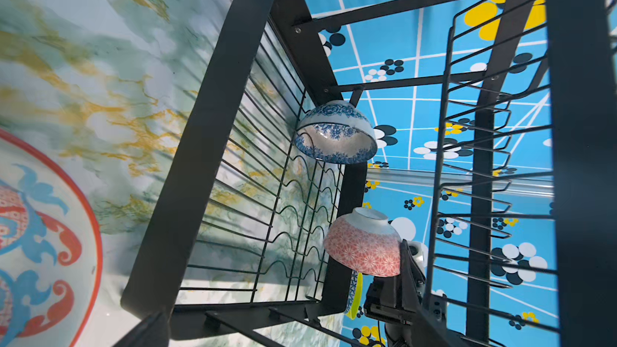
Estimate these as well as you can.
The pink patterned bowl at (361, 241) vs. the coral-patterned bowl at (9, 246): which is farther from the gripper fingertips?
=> the pink patterned bowl
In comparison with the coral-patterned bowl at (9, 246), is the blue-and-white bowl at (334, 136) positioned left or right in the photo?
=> right
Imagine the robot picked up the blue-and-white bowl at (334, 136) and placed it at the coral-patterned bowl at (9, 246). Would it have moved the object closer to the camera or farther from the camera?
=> closer
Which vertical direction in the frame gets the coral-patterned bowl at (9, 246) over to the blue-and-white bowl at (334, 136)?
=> up
